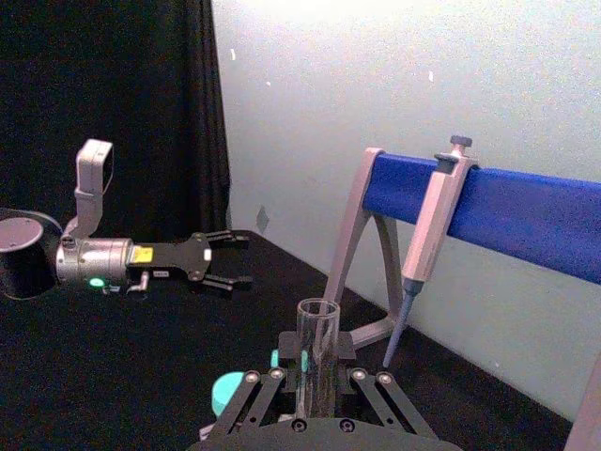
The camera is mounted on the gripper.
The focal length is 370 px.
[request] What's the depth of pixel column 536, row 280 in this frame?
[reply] 0.411 m
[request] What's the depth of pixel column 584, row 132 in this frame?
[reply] 0.352 m
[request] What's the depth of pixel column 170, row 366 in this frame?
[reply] 0.470 m
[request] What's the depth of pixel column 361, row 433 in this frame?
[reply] 0.097 m
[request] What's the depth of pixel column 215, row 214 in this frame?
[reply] 1.105 m
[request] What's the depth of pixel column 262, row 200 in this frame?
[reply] 0.940 m
